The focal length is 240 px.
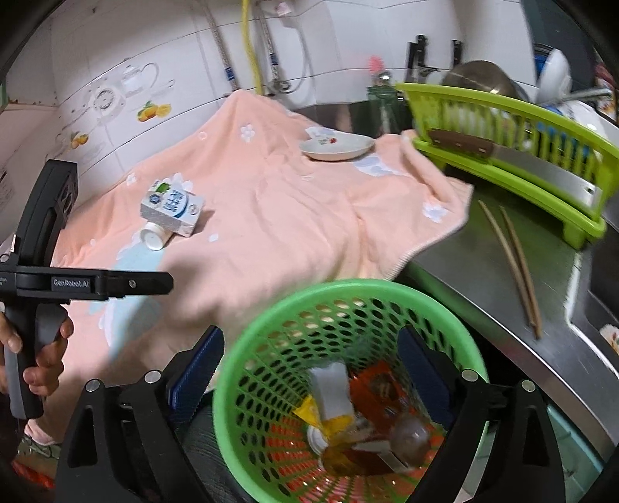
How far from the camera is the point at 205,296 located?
0.26 m

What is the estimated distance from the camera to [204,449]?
0.24 metres

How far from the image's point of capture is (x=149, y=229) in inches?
13.60

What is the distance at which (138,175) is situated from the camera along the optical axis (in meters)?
0.50

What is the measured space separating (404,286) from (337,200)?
149 millimetres

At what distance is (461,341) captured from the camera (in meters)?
0.20

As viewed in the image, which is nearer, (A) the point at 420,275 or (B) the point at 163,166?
(A) the point at 420,275

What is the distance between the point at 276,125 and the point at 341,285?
0.48 metres

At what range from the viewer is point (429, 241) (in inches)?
10.06

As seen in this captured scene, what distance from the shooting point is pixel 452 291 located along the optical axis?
0.21 meters

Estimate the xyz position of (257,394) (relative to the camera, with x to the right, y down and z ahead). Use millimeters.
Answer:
(-63, 163, 259)

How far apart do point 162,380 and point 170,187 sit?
15.39 inches

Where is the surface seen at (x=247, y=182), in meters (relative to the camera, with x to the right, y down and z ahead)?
(-0.138, -0.181, 0.500)

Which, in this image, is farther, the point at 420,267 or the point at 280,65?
the point at 280,65

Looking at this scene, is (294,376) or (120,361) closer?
(120,361)

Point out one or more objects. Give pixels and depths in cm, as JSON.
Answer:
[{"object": "green basket", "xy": [348, 288], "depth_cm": 28.1}]

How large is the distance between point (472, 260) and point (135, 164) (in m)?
0.78

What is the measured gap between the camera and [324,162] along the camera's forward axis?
1.627 ft
